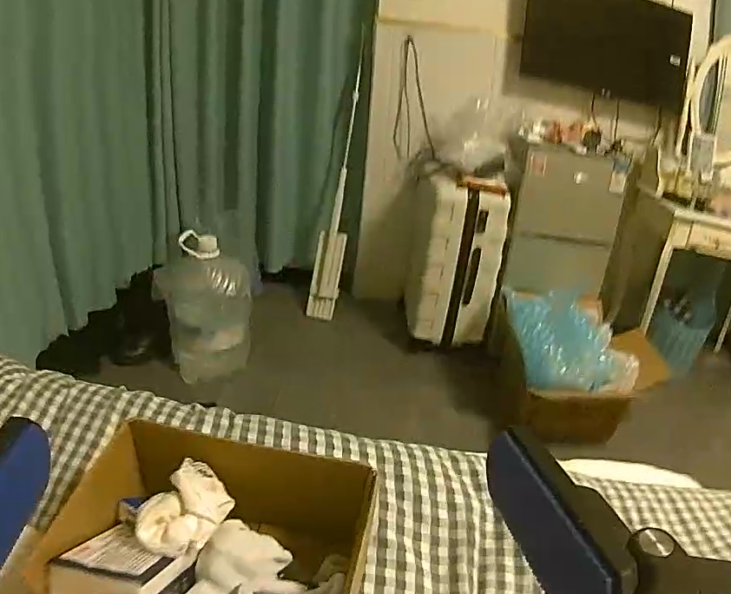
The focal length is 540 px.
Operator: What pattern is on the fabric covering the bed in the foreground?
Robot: It has a checked gingham pattern in dark and white.
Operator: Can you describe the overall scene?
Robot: This is a lived-in room seen from over a bed, with an open box holding white crumpled items in the foreground. Beyond it, a large clear bottle, a flat mop, a pale suitcase and a small fridge stand along the far side. Long curtains hang on the left and a screen is mounted on the wall at the right.
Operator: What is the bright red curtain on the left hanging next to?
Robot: The curtain is green, not red; it hangs beside the mop.
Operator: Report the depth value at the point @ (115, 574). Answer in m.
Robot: Approximately 0.29 m.
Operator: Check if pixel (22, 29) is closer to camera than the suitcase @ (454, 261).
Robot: Yes.
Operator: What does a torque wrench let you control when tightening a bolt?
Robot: It lets you control how much twisting force is applied to the bolt.
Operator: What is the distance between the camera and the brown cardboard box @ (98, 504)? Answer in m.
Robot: Approximately 0.36 m.
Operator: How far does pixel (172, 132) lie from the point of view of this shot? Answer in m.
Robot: Approximately 1.93 m.
